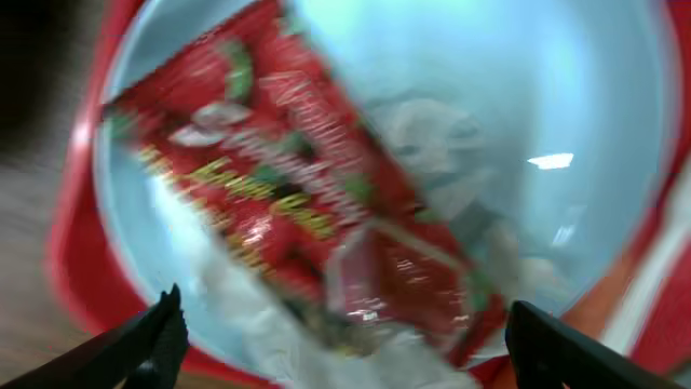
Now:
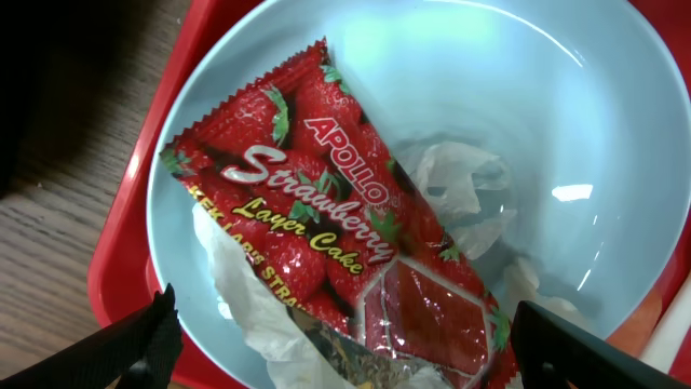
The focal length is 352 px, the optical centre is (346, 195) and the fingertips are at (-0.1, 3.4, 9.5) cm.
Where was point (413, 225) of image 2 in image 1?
[385, 186]
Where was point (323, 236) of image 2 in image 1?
[289, 199]
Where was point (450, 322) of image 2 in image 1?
[426, 285]
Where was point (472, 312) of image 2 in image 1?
[449, 274]
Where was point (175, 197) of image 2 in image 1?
[128, 168]
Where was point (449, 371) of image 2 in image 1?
[427, 333]
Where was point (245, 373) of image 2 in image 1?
[228, 347]
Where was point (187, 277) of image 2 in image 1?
[153, 249]
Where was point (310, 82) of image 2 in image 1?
[267, 36]
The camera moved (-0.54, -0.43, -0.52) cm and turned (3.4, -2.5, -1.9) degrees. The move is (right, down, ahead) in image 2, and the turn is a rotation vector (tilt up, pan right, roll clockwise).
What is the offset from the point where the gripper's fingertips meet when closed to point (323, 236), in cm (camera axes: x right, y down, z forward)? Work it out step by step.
Match in image 1: (289, 199)
Lens distortion: small
Corrected for the turn = (289, 199) rotated by (-3.4, 2.5, 1.9) degrees = (304, 218)
Disparity in x = 304 - 323 = -19 px
Pixels from centre = 304 - 346 = -42 px
Depth = (focal length * move right - pixels from centre * move ahead) / disparity = (352 * (-0.54) - (-42) * (-0.52)) / (-19) = (-190.08 - 21.84) / (-19) = -211.92 / (-19) = 11.2 cm
Right of the camera = (x - centre x) * depth / focal length = (323 - 346) * 11.2 / 352 = -0.7 cm
Down from the camera = (y - centre y) * depth / focal length = (236 - 195) * 11.2 / 352 = 1.3 cm
Offset = (right, down, depth) - fingertips = (-0.7, 1.3, 11.2) - (-0.1, 3.4, 9.5) = (-0.6, -2.1, 1.7) cm
If I closed now, would that point be between the fingertips? no
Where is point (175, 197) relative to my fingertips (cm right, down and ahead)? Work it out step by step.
Match in image 1: (128, 168)
Lens distortion: small
Corrected for the turn = (128, 168) rotated by (-3.4, 2.5, 1.9) degrees = (150, 183)
Disparity in x = 150 - 175 = -25 px
Pixels from centre = 150 - 346 = -196 px
Depth = (focal length * move right - pixels from centre * move ahead) / disparity = (352 * (-0.54) - (-196) * (-0.52)) / (-25) = (-190.08 - 101.92) / (-25) = -292 / (-25) = 11.7 cm
Right of the camera = (x - centre x) * depth / focal length = (175 - 346) * 11.7 / 352 = -5.7 cm
Down from the camera = (y - centre y) * depth / focal length = (197 - 195) * 11.7 / 352 = 0.1 cm
Offset = (right, down, depth) - fingertips = (-5.7, 0.1, 11.7) - (-0.1, 3.4, 9.5) = (-5.6, -3.3, 2.2) cm
If I closed now, would that point be between the fingertips? no
